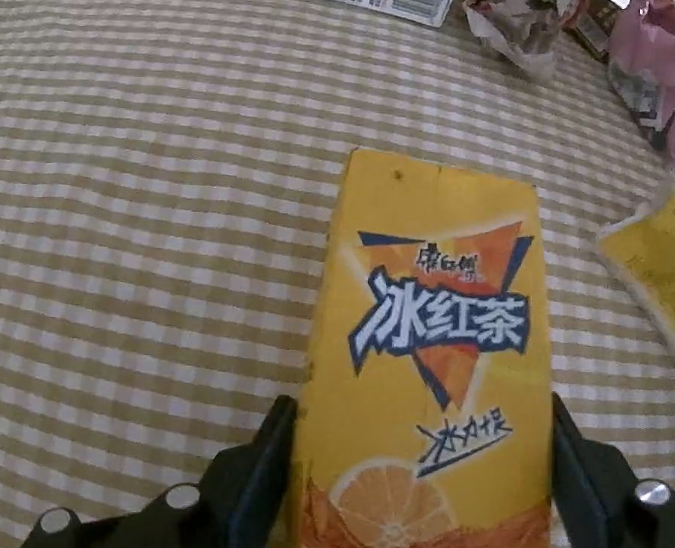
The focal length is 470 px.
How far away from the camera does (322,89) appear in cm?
18.5

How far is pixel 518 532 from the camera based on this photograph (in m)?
0.084

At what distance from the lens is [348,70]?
0.192 m

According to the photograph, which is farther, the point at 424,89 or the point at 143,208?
the point at 424,89

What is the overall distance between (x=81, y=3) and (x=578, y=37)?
297 millimetres

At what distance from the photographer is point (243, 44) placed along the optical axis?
7.54 inches

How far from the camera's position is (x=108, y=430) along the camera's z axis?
0.394ft

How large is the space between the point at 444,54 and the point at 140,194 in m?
0.154

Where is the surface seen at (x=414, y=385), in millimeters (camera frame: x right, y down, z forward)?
(16, 24, 98)

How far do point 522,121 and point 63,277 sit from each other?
19.8 centimetres

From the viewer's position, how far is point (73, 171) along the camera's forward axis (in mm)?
154

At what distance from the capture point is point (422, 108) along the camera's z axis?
0.188m

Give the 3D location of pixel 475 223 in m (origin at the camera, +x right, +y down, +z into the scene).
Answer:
(0.036, -0.013, 0.117)

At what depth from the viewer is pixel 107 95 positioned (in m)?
0.170

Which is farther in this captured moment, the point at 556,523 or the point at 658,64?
the point at 658,64

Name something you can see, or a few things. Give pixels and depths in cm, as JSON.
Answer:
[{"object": "checked cloth", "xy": [44, 189], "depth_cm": 14.9}, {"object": "tea carton", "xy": [423, 416], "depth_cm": 9.5}]

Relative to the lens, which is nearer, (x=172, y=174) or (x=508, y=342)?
(x=508, y=342)

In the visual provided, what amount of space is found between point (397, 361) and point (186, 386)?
66 millimetres
